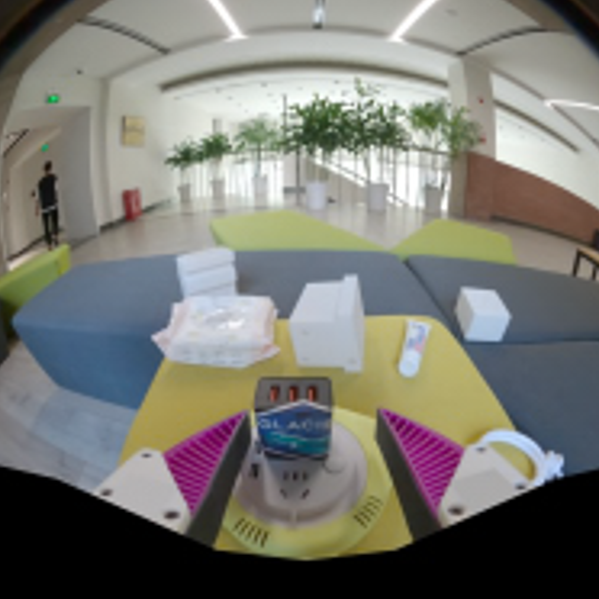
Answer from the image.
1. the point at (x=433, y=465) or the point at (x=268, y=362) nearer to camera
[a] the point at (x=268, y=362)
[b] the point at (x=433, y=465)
b
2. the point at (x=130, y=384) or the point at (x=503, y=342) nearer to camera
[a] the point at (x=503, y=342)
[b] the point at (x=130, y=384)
a
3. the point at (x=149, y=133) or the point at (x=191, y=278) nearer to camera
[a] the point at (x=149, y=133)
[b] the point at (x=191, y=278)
b
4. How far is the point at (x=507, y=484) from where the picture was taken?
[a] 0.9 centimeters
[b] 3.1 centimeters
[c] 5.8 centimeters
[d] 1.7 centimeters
c
